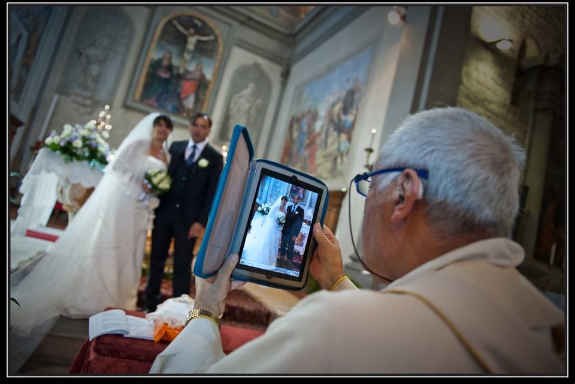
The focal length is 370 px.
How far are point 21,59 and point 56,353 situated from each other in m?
7.62

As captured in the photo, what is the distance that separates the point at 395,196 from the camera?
1.00 m

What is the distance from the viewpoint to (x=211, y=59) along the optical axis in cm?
1134

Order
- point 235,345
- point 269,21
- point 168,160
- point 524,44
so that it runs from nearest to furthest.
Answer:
point 235,345
point 168,160
point 524,44
point 269,21

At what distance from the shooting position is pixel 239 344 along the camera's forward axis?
6.79 feet

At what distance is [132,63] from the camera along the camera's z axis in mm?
10625

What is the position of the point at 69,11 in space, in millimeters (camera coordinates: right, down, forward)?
(-5774, -4776, 9859)

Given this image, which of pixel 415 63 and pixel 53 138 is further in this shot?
pixel 415 63

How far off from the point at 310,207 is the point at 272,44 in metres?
12.0

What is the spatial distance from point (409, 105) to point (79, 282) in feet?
16.2

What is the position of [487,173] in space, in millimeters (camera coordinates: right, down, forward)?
(486, -44, 906)

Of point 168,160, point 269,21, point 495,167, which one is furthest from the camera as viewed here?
point 269,21

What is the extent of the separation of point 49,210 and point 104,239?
2309mm

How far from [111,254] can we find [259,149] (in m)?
8.52

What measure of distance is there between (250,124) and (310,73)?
99.2 inches

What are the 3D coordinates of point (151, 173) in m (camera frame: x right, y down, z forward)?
(-1.34, -0.18, 3.65)

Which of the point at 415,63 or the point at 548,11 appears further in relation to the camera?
the point at 548,11

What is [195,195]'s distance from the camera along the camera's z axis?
3773mm

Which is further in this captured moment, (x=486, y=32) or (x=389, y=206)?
(x=486, y=32)

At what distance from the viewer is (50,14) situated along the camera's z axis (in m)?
8.95

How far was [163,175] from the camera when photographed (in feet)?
12.0

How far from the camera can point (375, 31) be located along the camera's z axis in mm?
7949

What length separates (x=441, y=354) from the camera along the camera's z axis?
672 millimetres
